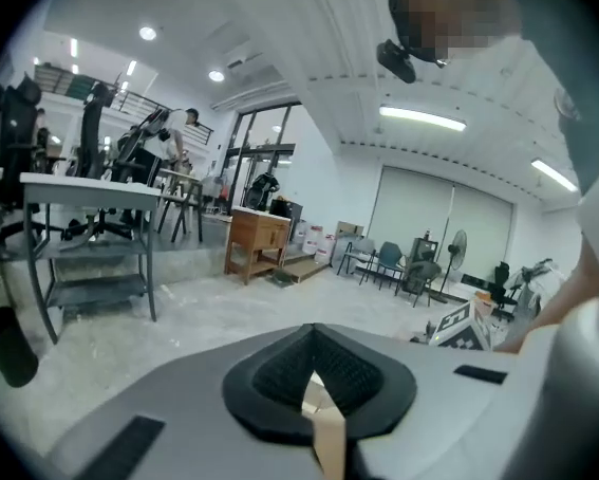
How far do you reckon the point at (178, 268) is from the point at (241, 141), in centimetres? 611.1 cm
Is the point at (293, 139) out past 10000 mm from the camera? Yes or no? No
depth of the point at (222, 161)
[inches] 229.3 in
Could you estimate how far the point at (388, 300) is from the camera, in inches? 77.2 in
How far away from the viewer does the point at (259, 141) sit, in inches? 200.9 in
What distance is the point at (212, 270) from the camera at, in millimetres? 1580 mm
